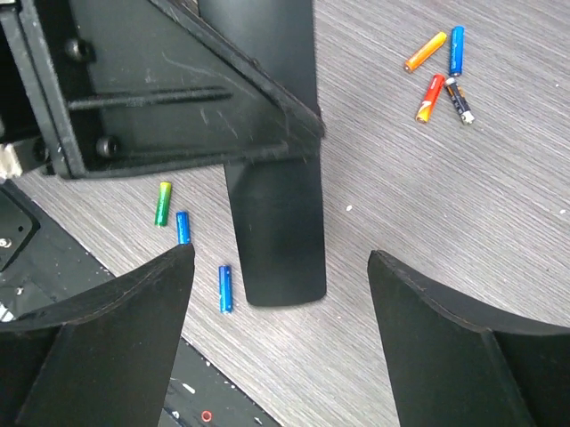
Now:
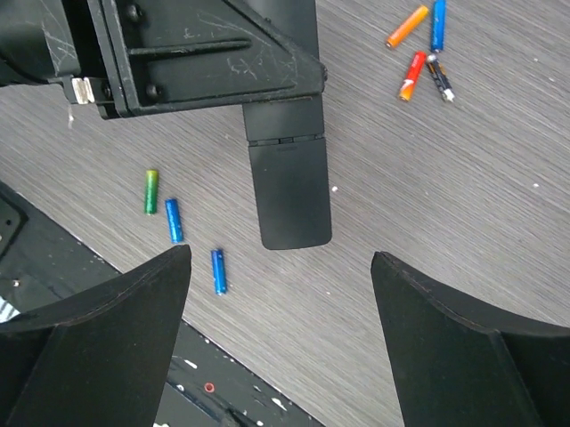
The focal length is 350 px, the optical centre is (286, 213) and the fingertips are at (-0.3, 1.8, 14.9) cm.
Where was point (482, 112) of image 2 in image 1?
[502, 135]
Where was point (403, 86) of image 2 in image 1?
[421, 108]
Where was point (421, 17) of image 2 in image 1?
[440, 43]
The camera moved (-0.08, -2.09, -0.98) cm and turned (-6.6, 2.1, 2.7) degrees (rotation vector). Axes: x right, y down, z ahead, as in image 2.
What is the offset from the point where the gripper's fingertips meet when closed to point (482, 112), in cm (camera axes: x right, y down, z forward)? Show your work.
In image 1: (502, 135)
Lens distortion: small
Without the rotation = (502, 135) rotated by (6.6, -2.1, -2.7) degrees = (487, 84)
Parallax in y = 84 − 112 = -28 px
Pixels from centre = 84 − 213 = -129 px
Depth = (focal length × move down − pixels from centre × move ahead) / parallax = (350 × (-2.09) − (-129) × (-0.98)) / (-28) = (-731.5 − 126.42) / (-28) = -857.92 / (-28) = 30.6 cm
Right of the camera ≈ 17.3 cm
Down from the camera ≈ -8.9 cm
Offset = (right, down, depth) − fingertips = (17.3, -8.9, 30.6) − (-0.3, 1.8, 14.9) = (17.6, -10.7, 15.7) cm
If I closed now, would that point be between the fingertips? no
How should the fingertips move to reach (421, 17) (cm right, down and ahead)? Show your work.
In image 1: (440, 43)
Lens distortion: small
Without the rotation = (440, 43) rotated by (6.6, -2.1, -2.7) degrees = (425, -14)
Parallax in y = -14 − 17 = -31 px
Pixels from centre = -14 − 213 = -227 px
Depth = (focal length × move down − pixels from centre × move ahead) / parallax = (350 × (-2.09) − (-227) × (-0.98)) / (-31) = (-731.5 − 222.46) / (-31) = -953.96 / (-31) = 30.8 cm
Right of the camera ≈ 12.1 cm
Down from the camera ≈ -17.5 cm
Offset = (right, down, depth) − fingertips = (12.1, -17.5, 30.8) − (-0.3, 1.8, 14.9) = (12.4, -19.3, 15.9) cm
If I closed now, would that point be between the fingertips? no
